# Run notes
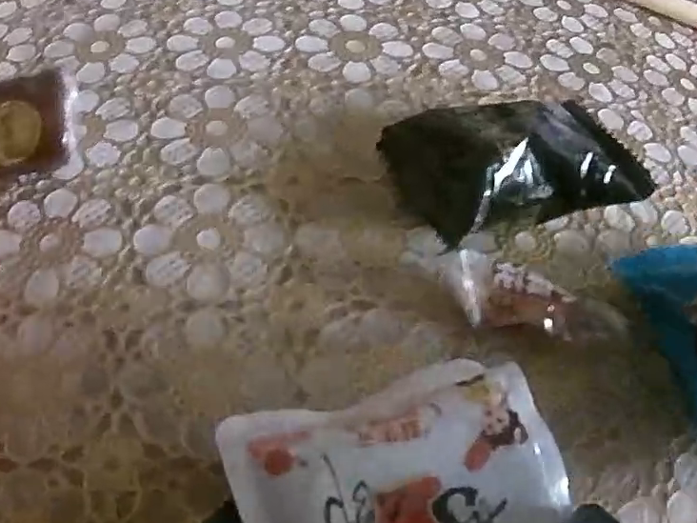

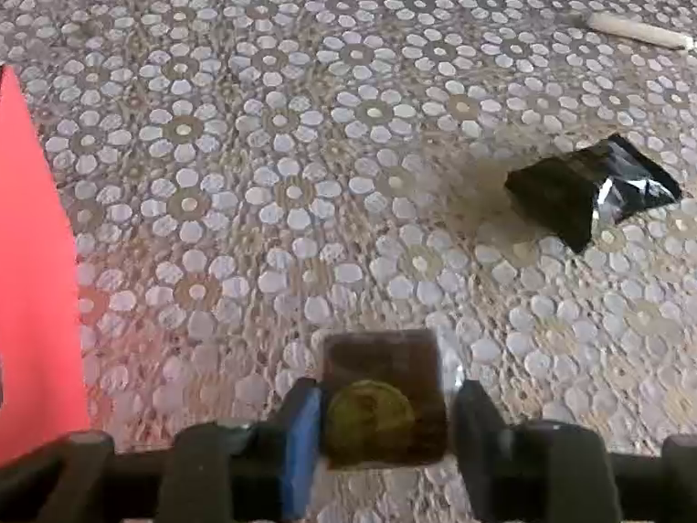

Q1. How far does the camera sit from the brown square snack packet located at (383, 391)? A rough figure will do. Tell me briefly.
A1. Estimated at 13 centimeters.

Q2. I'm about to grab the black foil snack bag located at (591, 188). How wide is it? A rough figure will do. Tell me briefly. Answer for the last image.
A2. 4 centimeters wide.

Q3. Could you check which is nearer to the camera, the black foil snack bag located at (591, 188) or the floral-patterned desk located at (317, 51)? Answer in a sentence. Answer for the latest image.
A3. The black foil snack bag is in front.

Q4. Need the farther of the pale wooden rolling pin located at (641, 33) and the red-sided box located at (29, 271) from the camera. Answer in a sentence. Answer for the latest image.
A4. The pale wooden rolling pin is further away.

